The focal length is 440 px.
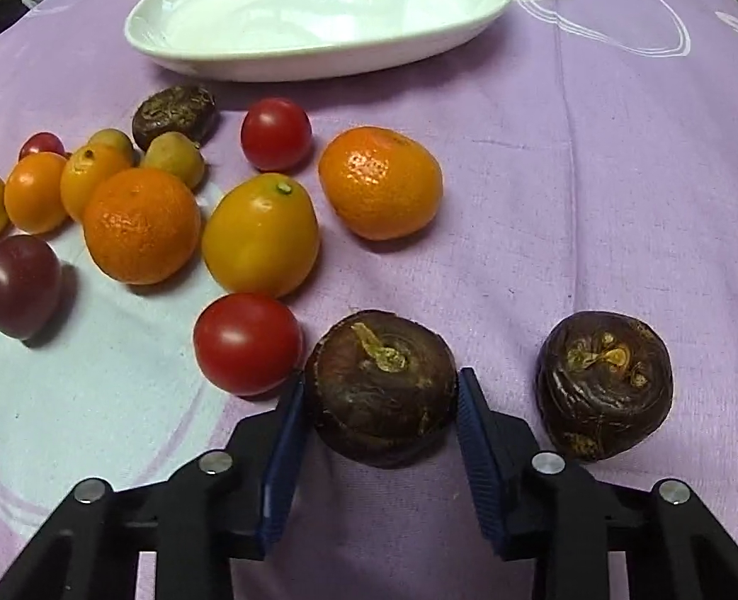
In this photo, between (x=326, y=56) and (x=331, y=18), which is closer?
(x=326, y=56)

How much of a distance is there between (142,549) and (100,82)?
0.930 feet

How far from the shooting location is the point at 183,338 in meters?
0.138

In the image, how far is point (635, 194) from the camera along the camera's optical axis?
0.158 metres

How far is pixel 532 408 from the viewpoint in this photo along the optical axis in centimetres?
12.1

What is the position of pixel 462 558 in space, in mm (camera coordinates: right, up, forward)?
(24, -70, 101)

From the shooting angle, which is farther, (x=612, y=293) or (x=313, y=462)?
(x=612, y=293)

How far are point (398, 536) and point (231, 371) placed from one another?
63 mm

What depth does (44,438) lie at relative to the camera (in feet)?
0.386

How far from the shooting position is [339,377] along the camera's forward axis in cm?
10.8

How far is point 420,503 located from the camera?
0.110m

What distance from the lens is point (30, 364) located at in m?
0.132

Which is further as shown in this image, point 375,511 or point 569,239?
point 569,239

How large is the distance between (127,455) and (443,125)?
0.182 meters

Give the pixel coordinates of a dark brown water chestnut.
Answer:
(382, 387)

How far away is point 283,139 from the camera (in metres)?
0.158

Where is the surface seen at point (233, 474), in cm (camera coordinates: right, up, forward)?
(-2.6, -3.4, 7.7)

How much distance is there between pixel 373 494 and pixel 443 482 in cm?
1.9
